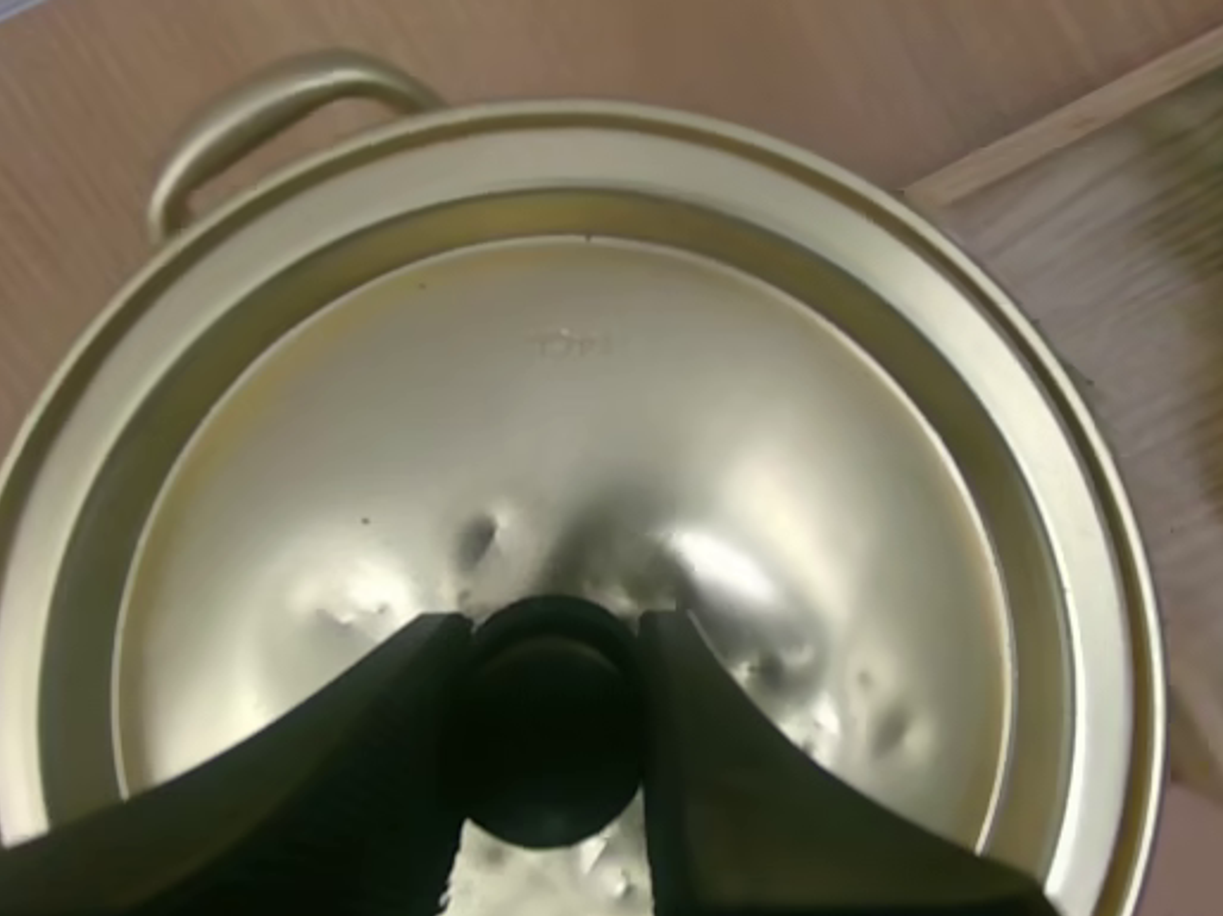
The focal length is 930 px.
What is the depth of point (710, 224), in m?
0.15
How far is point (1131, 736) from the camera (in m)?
0.14
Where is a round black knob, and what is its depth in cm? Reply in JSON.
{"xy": [548, 717], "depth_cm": 11.2}
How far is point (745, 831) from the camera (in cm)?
6.5
